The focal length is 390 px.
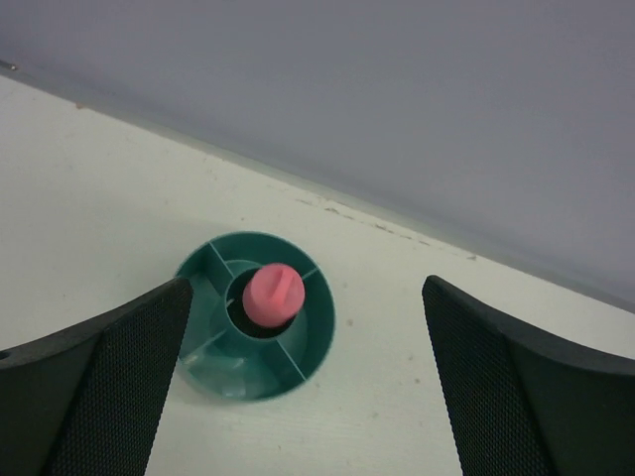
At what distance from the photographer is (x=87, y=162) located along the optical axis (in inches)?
16.89

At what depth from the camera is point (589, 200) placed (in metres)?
0.493

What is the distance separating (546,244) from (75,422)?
0.648 meters

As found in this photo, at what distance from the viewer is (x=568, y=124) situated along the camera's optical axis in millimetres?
399

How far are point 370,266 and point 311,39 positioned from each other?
0.909ft

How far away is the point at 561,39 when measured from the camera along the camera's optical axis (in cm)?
32.6

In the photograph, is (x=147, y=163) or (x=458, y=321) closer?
(x=458, y=321)

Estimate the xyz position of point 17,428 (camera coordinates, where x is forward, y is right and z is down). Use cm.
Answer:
(6.6, -5.2, 3.2)

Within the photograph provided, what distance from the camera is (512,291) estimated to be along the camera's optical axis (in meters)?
0.585

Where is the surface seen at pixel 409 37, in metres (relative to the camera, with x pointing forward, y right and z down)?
(0.347, 0.077, -0.184)

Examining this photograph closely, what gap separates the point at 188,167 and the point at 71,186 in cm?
12.5

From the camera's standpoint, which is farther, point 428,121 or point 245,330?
point 428,121

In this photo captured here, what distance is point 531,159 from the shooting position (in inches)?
17.67

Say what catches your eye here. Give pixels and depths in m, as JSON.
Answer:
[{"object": "pink tube", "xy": [273, 294], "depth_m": 0.284}, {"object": "teal organiser", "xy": [316, 322], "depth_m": 0.371}]

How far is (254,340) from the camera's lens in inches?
11.90

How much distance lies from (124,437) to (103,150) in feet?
1.399

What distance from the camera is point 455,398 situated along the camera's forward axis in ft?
0.374

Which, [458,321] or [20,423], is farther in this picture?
[458,321]
